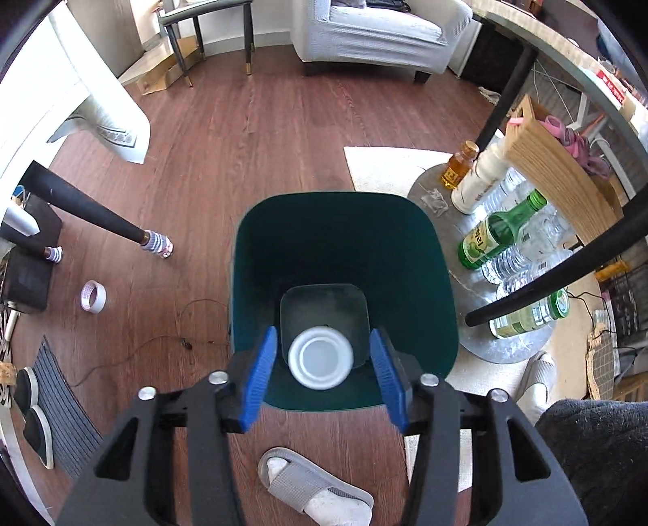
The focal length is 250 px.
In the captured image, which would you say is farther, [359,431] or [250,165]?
[250,165]

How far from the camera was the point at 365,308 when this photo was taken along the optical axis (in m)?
0.501

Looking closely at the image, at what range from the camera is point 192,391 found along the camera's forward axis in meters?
0.067

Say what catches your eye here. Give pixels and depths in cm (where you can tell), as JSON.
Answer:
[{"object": "dark green trash bin", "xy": [429, 250], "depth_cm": 27.1}, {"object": "green bottle", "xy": [496, 232], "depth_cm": 31.6}, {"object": "white plastic lid", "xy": [320, 357]}]

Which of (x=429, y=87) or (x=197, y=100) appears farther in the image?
(x=429, y=87)

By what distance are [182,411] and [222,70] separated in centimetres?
140.5

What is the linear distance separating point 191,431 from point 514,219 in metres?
0.432

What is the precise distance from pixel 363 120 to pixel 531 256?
68.6 centimetres

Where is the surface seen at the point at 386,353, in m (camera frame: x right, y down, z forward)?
(0.026, 0.034, 0.093)

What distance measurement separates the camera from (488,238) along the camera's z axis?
1.071 feet

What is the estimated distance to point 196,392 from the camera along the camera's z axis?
6.6 centimetres

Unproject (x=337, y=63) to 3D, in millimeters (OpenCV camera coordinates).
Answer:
(77, -971, 883)

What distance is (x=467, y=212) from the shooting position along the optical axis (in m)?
0.447

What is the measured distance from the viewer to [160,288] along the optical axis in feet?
1.626

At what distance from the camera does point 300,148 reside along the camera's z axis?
0.666 m

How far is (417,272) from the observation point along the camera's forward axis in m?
0.303

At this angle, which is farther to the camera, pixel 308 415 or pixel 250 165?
pixel 250 165

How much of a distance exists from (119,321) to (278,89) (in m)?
0.973
